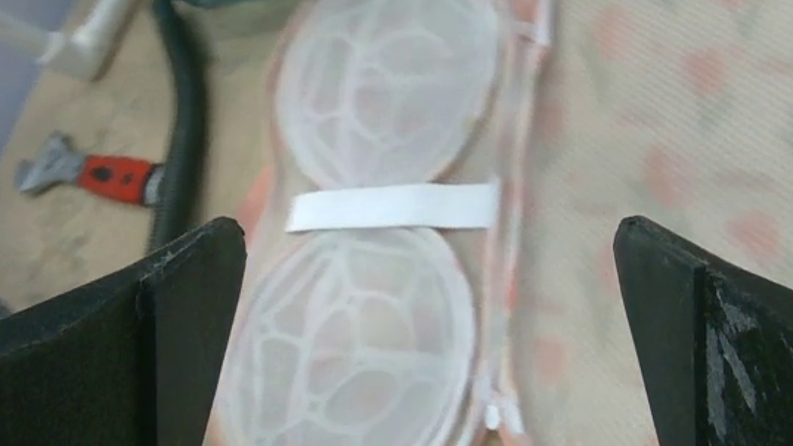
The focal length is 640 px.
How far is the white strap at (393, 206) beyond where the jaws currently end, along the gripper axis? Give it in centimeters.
11.6 centimeters or so.
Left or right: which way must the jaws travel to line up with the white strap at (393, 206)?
Left, I think.
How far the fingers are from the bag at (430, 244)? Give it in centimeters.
Approximately 18.2 centimeters.
